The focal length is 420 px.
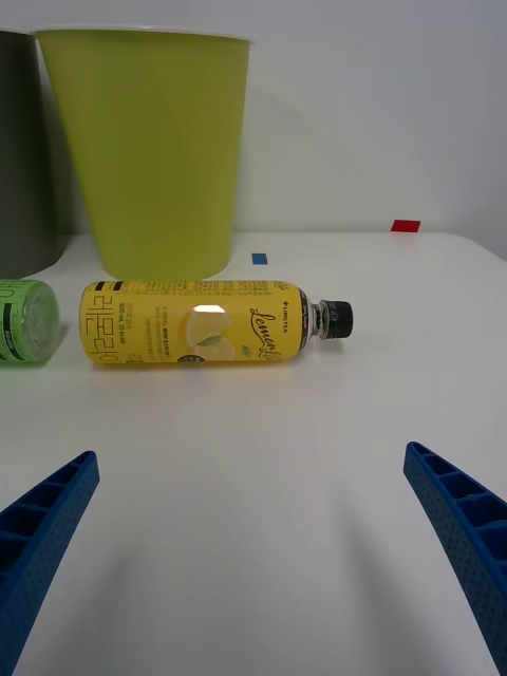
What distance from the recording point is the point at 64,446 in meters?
0.260

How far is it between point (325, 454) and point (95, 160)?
0.333 meters

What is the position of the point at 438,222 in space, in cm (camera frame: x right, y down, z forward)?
(29.1, -18.2, 64.1)

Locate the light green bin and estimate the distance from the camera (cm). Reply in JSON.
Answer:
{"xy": [153, 148], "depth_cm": 37.3}

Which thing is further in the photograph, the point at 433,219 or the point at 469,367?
the point at 433,219

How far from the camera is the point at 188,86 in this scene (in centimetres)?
34.9

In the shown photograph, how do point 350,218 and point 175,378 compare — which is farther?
point 350,218

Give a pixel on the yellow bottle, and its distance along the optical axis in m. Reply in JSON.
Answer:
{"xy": [207, 323], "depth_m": 0.300}

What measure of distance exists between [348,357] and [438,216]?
1.334 feet

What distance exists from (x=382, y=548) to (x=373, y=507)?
0.024 m

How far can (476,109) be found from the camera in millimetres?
553

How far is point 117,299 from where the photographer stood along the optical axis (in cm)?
29.8

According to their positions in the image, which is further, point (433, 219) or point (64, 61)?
point (433, 219)

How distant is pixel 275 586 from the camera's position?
19.3cm

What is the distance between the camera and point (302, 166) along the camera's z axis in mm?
576

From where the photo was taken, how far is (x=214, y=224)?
0.449 metres

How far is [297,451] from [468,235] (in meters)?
0.559

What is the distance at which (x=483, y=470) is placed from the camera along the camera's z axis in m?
0.255

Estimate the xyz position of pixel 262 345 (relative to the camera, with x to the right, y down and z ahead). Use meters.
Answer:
(0.008, 0.005, 0.311)
